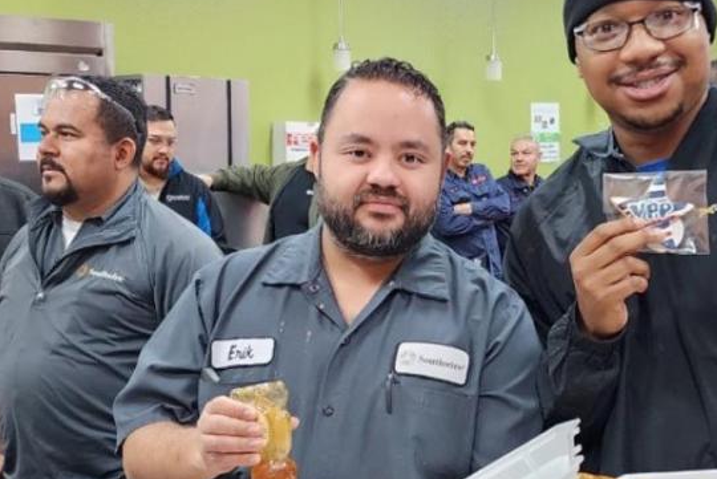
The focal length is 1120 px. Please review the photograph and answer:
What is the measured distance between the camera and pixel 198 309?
1.81 m

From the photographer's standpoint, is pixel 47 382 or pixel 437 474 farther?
pixel 47 382

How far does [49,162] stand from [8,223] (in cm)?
46

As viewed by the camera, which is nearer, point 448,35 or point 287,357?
point 287,357

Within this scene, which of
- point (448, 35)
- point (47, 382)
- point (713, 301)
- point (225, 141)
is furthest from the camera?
point (448, 35)

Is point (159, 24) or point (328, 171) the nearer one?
point (328, 171)

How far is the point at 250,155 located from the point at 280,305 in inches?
220

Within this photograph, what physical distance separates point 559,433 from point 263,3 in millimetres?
6191

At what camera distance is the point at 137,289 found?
2.64m

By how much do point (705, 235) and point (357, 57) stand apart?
6329 millimetres

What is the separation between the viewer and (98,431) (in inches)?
101

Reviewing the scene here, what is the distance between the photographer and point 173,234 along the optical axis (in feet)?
8.99

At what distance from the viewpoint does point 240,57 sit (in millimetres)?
7149

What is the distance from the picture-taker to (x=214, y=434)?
144cm

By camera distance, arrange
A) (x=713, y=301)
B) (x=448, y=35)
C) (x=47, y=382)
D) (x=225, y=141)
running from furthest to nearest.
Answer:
(x=448, y=35)
(x=225, y=141)
(x=47, y=382)
(x=713, y=301)

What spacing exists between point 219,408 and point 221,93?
17.4 ft

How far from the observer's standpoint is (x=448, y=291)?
1715 mm

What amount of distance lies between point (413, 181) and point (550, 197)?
0.21 meters

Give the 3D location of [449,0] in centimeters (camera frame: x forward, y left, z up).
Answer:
(817, -67, 172)

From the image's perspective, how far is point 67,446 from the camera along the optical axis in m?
2.54

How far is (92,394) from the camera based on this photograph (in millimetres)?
2570

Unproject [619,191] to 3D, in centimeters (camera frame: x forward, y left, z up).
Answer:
(148, -35, 6)

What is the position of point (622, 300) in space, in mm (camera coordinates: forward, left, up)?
(1441, -345, -80)
